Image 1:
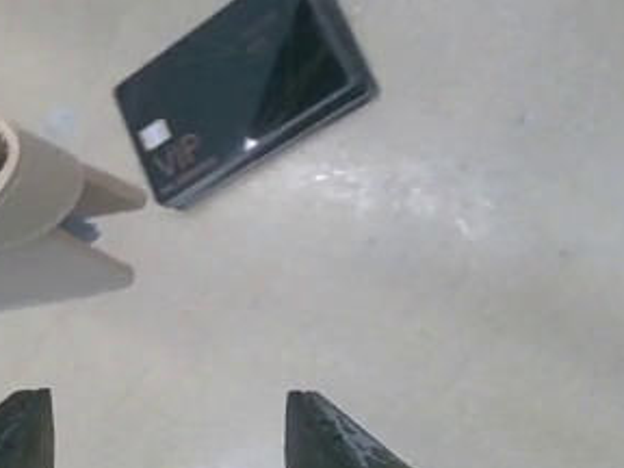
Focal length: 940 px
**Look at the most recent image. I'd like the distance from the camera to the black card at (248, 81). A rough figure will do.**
The camera is 337 millimetres from the black card at (248, 81).

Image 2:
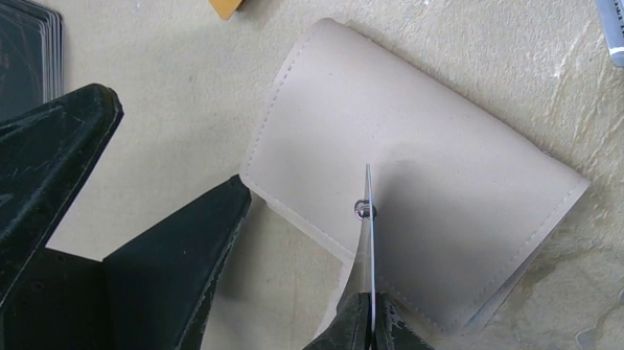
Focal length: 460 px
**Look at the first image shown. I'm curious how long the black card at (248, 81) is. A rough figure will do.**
90 millimetres, roughly.

